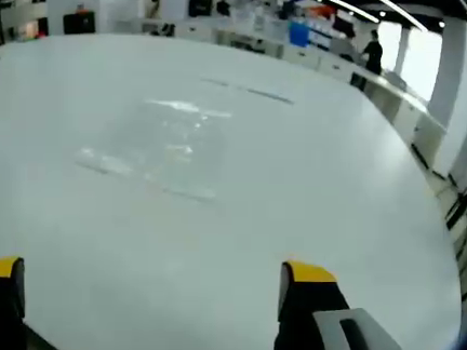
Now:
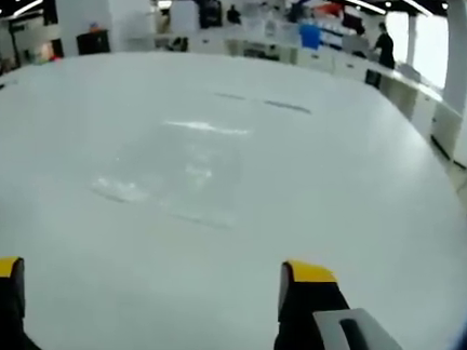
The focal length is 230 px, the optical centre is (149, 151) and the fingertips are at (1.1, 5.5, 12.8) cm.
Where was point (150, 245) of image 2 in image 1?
[135, 217]
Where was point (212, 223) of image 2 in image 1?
[196, 200]
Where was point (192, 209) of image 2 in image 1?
[176, 184]
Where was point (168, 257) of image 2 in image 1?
[152, 230]
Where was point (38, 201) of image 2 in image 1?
[22, 171]
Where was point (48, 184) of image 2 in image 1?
[31, 154]
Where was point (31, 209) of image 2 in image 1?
[15, 178]
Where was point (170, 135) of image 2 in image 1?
[155, 113]
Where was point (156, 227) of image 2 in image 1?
[140, 200]
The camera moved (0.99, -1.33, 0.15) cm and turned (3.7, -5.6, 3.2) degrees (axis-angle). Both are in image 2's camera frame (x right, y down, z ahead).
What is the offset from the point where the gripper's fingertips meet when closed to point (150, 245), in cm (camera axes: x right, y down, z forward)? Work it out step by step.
In image 1: (135, 217)
Lens distortion: too large to triangulate
Estimated depth ≈ 20.5 cm
Right of the camera ≈ 0.1 cm
Down from the camera ≈ 8.9 cm
From the fingertips = (right, down, depth) - fingertips = (0.1, 8.9, 20.5) - (1.1, 5.5, 12.8) = (-1.0, 3.4, 7.7) cm
If I closed now, would that point be between the fingertips? no
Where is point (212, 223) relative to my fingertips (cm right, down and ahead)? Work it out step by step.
In image 1: (196, 200)
Lens distortion: too large to triangulate
Estimated depth ≈ 22.1 cm
Right of the camera ≈ 6.4 cm
Down from the camera ≈ 7.3 cm
From the fingertips = (right, down, depth) - fingertips = (6.4, 7.3, 22.1) - (1.1, 5.5, 12.8) = (5.3, 1.8, 9.3) cm
If I closed now, would that point be between the fingertips? no
